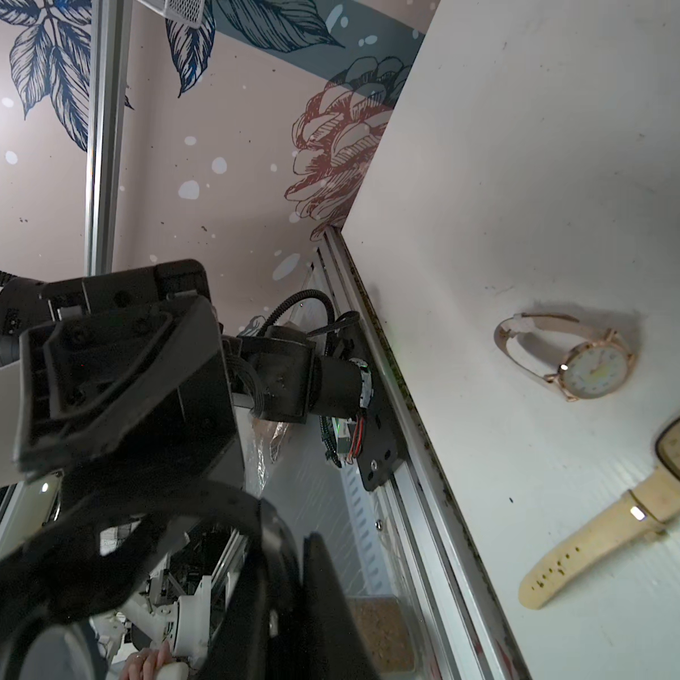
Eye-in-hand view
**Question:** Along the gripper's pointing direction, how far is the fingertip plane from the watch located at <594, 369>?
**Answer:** 10.8 cm

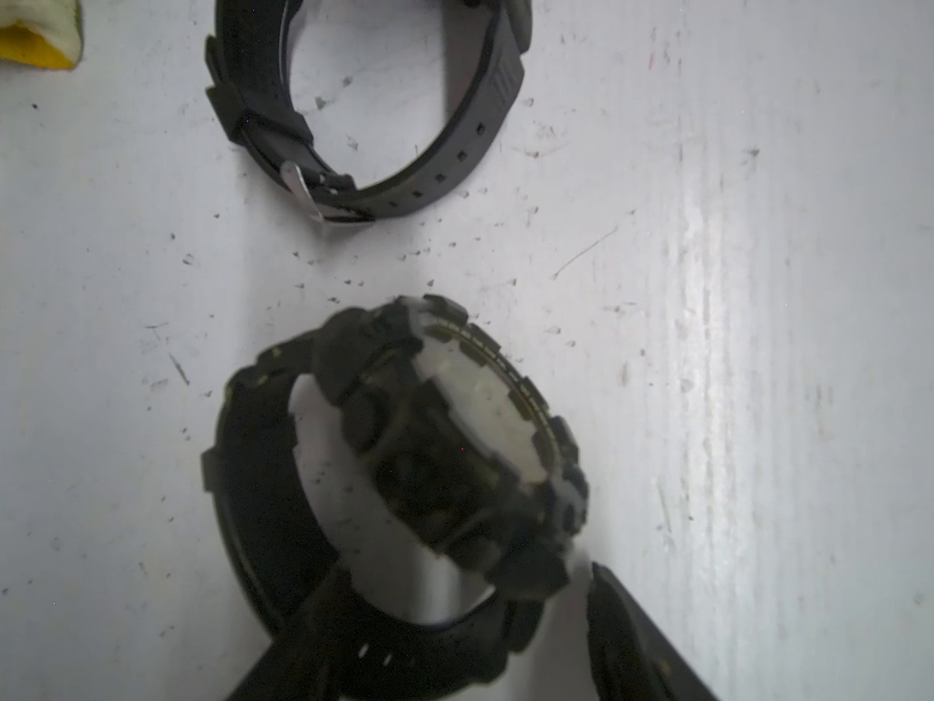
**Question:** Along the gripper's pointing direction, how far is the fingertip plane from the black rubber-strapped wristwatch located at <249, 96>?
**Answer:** 5.8 cm

